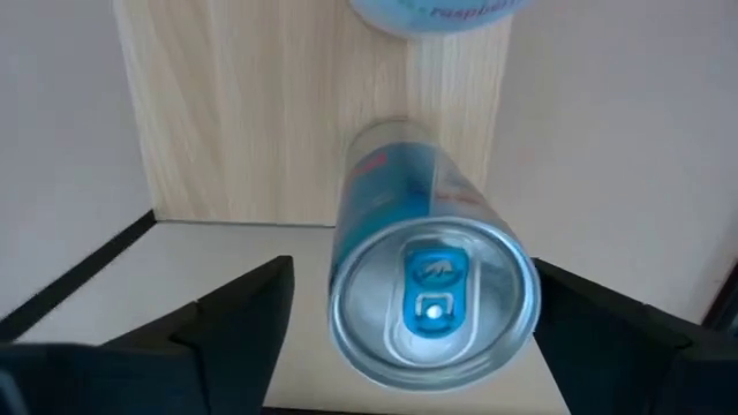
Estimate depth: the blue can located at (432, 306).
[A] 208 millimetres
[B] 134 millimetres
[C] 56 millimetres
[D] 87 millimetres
[D]
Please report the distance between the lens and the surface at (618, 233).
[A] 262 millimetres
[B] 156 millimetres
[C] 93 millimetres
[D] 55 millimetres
[A]
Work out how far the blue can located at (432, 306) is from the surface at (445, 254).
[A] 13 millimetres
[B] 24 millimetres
[A]
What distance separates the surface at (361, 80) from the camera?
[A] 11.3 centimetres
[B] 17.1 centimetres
[B]
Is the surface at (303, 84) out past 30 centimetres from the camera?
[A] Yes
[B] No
[B]
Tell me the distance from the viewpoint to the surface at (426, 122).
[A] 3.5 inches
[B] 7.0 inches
[B]
